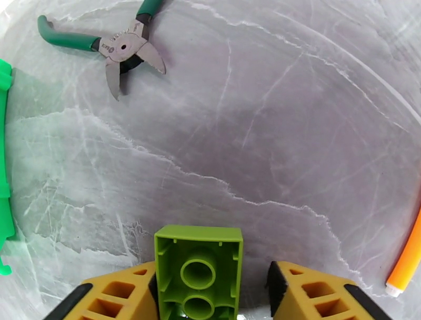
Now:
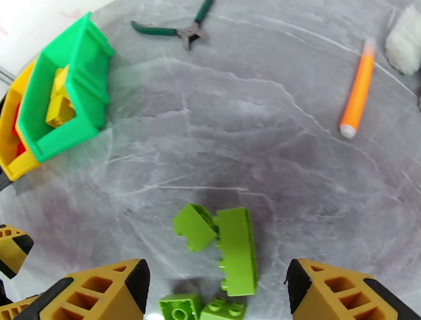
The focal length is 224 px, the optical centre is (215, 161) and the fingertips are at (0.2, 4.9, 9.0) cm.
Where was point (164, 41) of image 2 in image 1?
[78, 61]
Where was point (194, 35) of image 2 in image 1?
[133, 56]
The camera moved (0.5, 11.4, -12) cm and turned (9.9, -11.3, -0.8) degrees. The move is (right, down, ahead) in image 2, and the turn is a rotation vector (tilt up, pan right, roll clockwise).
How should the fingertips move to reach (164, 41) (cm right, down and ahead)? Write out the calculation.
Match in image 1: (78, 61)
Lens distortion: too large to triangulate
Depth by eye ≈ 25.0 cm
Right of the camera ≈ -6.7 cm
Down from the camera ≈ -15.5 cm
From the fingertips = (right, down, depth) − fingertips = (-6.7, -15.5, 25.0) − (0.2, 4.9, 9.0) = (-6.9, -20.4, 16.0) cm
If I closed now, would that point be between the fingertips? no
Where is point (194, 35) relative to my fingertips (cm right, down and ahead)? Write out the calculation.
Match in image 1: (133, 56)
Lens distortion: too large to triangulate
Depth by eye ≈ 22.9 cm
Right of the camera ≈ -2.5 cm
Down from the camera ≈ -14.9 cm
From the fingertips = (right, down, depth) − fingertips = (-2.5, -14.9, 22.9) − (0.2, 4.9, 9.0) = (-2.7, -19.8, 13.9) cm
If I closed now, would that point be between the fingertips? no
